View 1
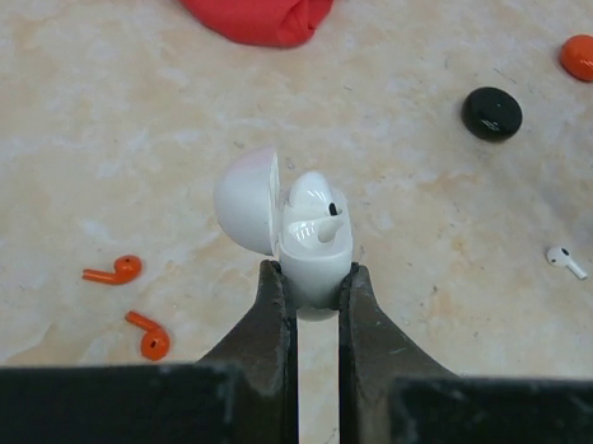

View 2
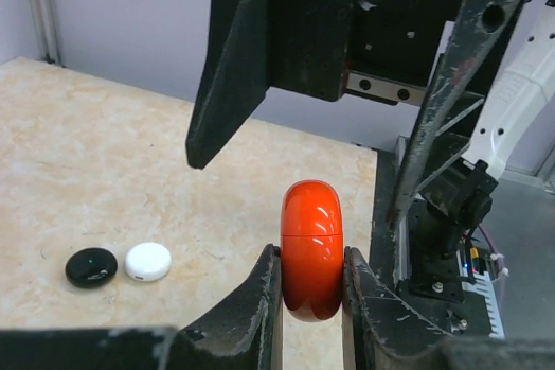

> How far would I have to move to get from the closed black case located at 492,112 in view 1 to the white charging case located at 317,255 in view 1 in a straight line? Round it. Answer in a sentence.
The vector from the closed black case located at 492,112 in view 1 to the white charging case located at 317,255 in view 1 has a length of 0.31m.
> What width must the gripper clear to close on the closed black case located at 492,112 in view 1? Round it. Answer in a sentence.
The width across the closed black case located at 492,112 in view 1 works out to 0.05m.
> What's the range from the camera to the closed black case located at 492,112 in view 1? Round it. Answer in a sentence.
The scene depth at the closed black case located at 492,112 in view 1 is 0.39m.
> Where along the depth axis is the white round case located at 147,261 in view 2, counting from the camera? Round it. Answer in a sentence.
Along the camera's viewing axis, the white round case located at 147,261 in view 2 is 0.45m out.
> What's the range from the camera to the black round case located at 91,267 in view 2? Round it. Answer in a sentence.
The range from the camera to the black round case located at 91,267 in view 2 is 0.42m.
